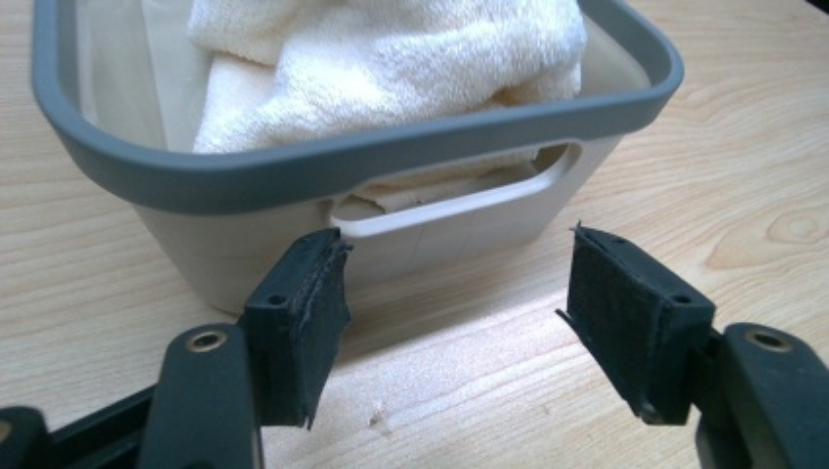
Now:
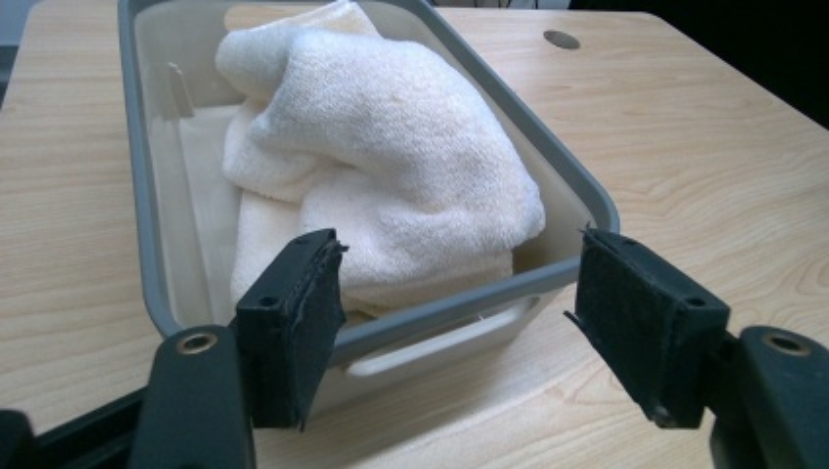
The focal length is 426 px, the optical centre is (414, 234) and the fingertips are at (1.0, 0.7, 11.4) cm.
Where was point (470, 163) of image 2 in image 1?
out of view
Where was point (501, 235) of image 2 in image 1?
[538, 44]
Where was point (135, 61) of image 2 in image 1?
out of view
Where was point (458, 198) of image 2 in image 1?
[478, 11]
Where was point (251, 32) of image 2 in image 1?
out of view
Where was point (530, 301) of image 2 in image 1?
[570, 158]
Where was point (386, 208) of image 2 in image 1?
[384, 38]
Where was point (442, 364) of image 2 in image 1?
[457, 255]
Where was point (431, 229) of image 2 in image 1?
[443, 46]
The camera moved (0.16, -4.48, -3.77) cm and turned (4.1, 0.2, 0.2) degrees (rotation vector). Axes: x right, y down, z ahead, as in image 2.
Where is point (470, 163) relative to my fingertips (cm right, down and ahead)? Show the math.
In image 1: out of view, so can't triangulate
Depth by eye ≈ 16.8 cm
Right of the camera = (x − centre x) × depth ÷ focal length = (470 − 414) × 16.8 ÷ 426 = 2.2 cm
Down from the camera = (y − centre y) × depth ÷ focal length = (163 − 234) × 16.8 ÷ 426 = -2.8 cm
Offset = (right, down, depth) − fingertips = (2.2, -2.8, 16.8) − (1.0, 0.7, 11.4) = (1.2, -3.5, 5.4) cm
Between the fingers? no
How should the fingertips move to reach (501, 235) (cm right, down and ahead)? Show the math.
In image 1: (538, 44)
Lens distortion: small
Without the rotation = (538, 44) rotated by (-4.1, -0.2, -0.2) degrees = (532, 79)
Shift in y = 79 − 235 = -156 px
Pixels from centre = 79 − 234 = -155 px
Depth = (focal length × move down − pixels from centre × move ahead) ÷ shift = (426 × (-4.48) − (-155) × (-3.77)) ÷ (-156) = (-1908.48 − 584.35) ÷ (-156) = -2492.83 ÷ (-156) = 16.0 cm
Right of the camera = (x − centre x) × depth ÷ focal length = (501 − 414) × 16.0 ÷ 426 = 3.3 cm
Down from the camera = (y − centre y) × depth ÷ focal length = (235 − 234) × 16.0 ÷ 426 = 0.0 cm
Offset = (right, down, depth) − fingertips = (3.3, 0.0, 16.0) − (1.0, 0.7, 11.4) = (2.3, -0.7, 4.6) cm
Between the fingers? no
